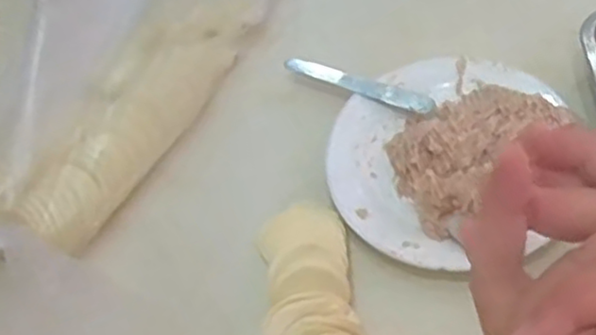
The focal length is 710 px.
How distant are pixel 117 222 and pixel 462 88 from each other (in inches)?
13.26

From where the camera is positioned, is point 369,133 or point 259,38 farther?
point 259,38

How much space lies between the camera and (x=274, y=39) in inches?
29.71

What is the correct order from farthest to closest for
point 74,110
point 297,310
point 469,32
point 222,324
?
point 469,32 → point 74,110 → point 222,324 → point 297,310

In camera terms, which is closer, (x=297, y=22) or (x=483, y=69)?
(x=483, y=69)

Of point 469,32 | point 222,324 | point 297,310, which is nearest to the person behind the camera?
point 297,310

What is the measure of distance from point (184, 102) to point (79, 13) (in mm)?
123

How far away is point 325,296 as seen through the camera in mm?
534

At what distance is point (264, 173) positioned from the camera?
65.3cm

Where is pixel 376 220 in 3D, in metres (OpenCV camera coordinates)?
(0.066, 0.044, 0.596)

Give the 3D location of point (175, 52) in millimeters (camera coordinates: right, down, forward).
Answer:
(-118, -113, 705)

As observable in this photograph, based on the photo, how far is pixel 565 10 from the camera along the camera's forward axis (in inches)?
28.53

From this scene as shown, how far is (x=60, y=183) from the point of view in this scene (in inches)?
25.02

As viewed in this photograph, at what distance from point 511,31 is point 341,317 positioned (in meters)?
0.383

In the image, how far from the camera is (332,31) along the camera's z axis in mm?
766

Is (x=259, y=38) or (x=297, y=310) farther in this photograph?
(x=259, y=38)

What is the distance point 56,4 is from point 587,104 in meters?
0.496

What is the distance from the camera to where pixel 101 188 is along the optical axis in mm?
641

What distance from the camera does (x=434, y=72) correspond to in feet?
2.199

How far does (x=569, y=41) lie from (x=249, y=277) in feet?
1.286

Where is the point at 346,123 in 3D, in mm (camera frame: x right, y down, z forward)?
(45, -41, 656)

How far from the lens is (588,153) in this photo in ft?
0.745

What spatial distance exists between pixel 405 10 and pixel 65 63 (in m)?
0.359
